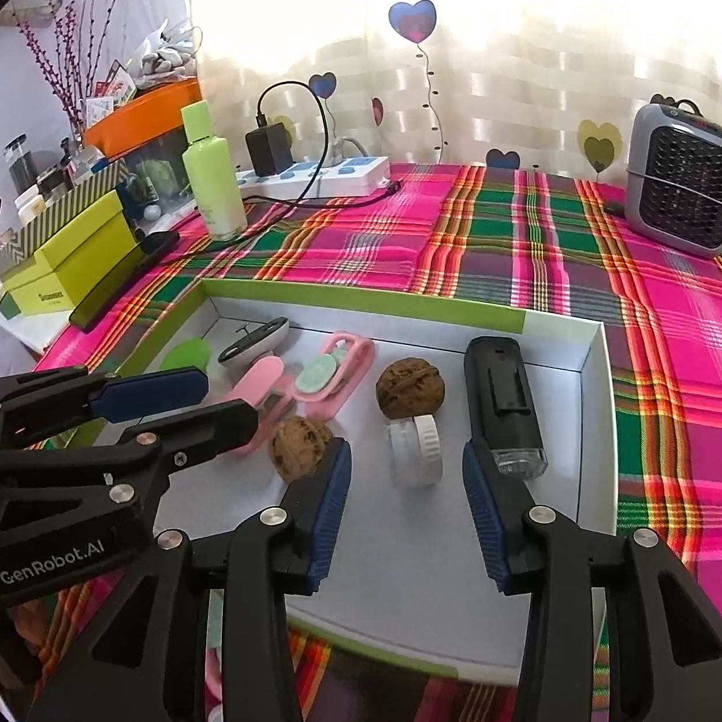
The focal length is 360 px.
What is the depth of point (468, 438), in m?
0.151
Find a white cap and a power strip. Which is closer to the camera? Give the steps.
White cap: at (413, 436), depth ≈ 12.6 cm
Power strip: at (363, 175), depth ≈ 33.7 cm
Depths: 12.6 < 33.7
Closer: white cap
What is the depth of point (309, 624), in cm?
8.0
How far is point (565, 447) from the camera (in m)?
0.141
